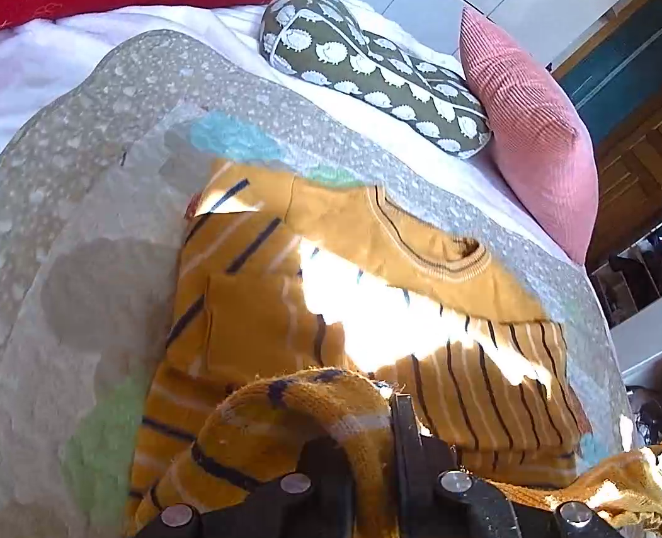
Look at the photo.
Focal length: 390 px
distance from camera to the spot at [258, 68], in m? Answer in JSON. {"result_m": 0.424}
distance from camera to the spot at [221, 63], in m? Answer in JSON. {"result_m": 0.394}
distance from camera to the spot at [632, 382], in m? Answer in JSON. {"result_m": 1.346}
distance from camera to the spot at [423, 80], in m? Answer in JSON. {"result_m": 0.554}
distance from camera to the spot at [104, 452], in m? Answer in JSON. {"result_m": 0.162}
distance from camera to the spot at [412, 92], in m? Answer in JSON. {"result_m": 0.534}
